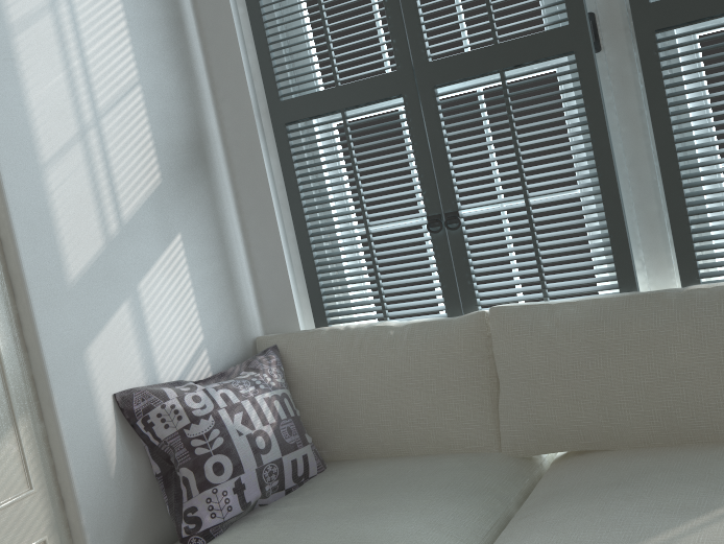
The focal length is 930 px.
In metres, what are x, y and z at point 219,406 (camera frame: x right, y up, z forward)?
(-0.33, -0.31, 2.14)

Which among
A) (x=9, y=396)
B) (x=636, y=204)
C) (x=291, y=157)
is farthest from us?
(x=291, y=157)

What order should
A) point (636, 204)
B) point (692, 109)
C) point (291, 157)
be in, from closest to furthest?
point (692, 109)
point (636, 204)
point (291, 157)

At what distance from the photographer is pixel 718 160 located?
1.98 m

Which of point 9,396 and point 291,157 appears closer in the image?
point 9,396

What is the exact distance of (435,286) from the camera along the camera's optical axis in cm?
232

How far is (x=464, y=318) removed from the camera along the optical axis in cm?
225

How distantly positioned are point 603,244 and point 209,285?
3.28ft

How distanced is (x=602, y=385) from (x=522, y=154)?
0.56m

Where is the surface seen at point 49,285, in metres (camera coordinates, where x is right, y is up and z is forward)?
(-0.65, -0.03, 1.94)

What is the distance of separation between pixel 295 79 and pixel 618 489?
134 cm

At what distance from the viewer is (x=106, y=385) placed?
2.05m

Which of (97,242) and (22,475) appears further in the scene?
(97,242)

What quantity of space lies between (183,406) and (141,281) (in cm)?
32

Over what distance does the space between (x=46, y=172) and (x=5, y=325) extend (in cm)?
34

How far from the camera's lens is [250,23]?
7.95 feet

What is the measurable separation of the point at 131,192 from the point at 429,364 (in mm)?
824

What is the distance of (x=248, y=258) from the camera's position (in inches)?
102

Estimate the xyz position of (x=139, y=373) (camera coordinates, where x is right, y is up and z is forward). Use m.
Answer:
(-0.51, -0.23, 2.14)

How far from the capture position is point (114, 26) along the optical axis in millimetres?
2217

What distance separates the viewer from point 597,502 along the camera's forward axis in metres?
1.78

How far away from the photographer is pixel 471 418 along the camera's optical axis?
2.20m

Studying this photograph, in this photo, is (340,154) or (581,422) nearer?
(581,422)
